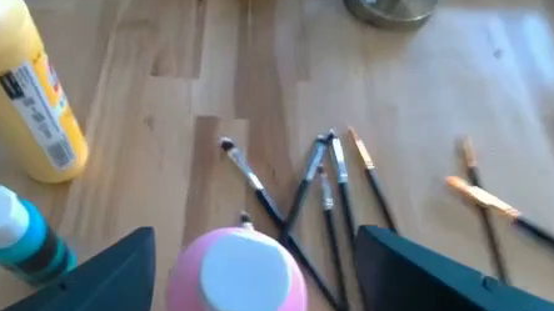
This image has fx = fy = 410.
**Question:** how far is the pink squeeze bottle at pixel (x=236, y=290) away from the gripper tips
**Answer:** 19 millimetres from the fingertips.

